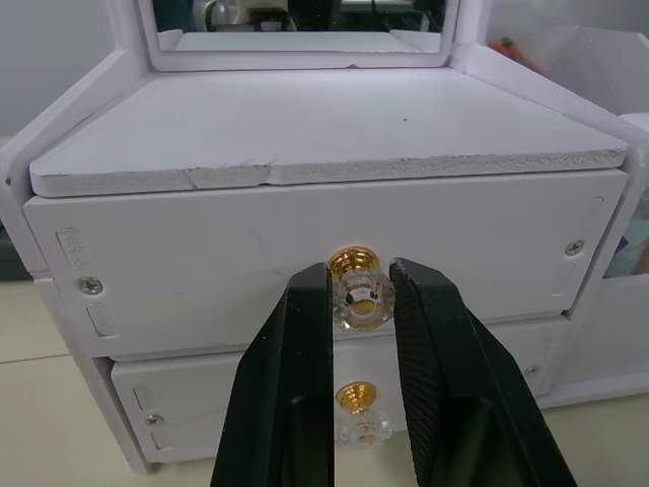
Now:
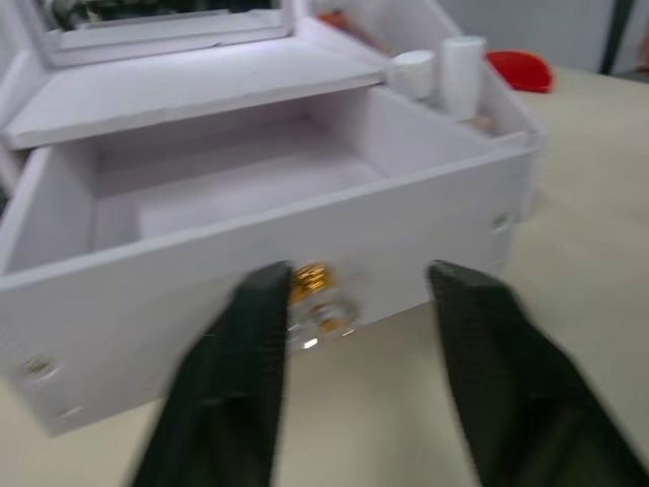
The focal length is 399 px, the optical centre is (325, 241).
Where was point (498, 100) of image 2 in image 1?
out of view
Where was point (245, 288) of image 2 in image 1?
on the gripper
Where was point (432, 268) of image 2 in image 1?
on the gripper
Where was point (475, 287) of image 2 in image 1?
on the gripper
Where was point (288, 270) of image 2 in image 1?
on the gripper
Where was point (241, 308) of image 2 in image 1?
on the gripper
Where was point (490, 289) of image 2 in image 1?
on the gripper
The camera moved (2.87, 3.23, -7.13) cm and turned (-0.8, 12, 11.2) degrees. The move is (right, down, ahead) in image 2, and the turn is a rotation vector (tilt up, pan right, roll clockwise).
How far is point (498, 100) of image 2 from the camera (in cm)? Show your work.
Match in image 1: out of view, so can't triangulate
Depth ≈ 27.2 cm
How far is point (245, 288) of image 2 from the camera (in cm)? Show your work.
Match in image 1: it moves with the camera, so can't triangulate
Depth ≈ 8.4 cm
